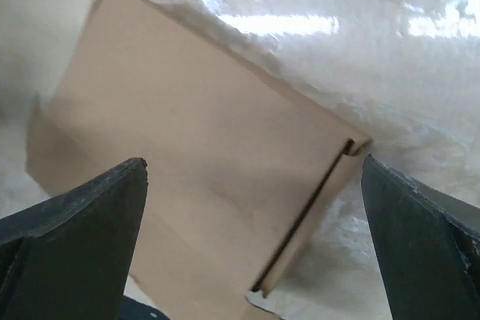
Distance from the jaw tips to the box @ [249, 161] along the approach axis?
2.6 centimeters more.

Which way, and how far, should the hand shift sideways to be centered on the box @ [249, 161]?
Approximately 0.2 centimeters to the left.

